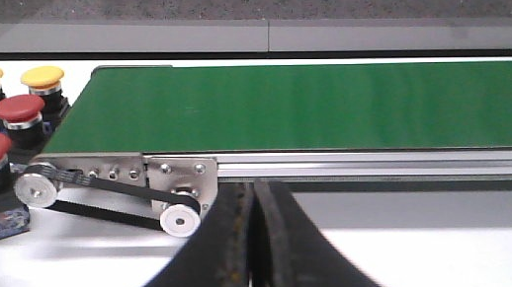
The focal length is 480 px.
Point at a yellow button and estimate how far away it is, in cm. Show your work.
Pixel: (45, 76)
Edges: (21, 77), (61, 77)
Apparent span = 61 - 21 = 40 px
Physical span ≈ 3.6 cm
Depth = focal length * physical span / apparent span = 480 * 3.6 / 40 = 43.2 cm
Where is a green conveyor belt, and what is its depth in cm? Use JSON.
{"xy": [484, 105], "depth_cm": 39.6}
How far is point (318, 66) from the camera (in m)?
0.471
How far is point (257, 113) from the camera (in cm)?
39.2
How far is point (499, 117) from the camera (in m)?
0.378
